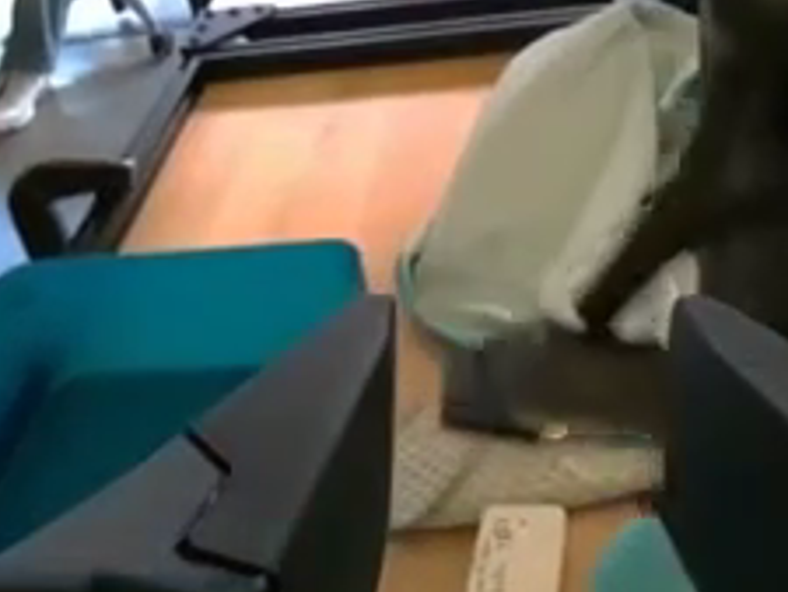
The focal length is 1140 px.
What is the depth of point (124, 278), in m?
0.55
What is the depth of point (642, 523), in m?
0.45
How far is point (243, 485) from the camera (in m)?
0.07
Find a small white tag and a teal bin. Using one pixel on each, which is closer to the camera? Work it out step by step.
Small white tag: at (523, 530), depth ≈ 45.1 cm
Teal bin: at (113, 338), depth ≈ 56.8 cm
Compare the depths: 45.1 < 56.8
Closer to the camera: small white tag
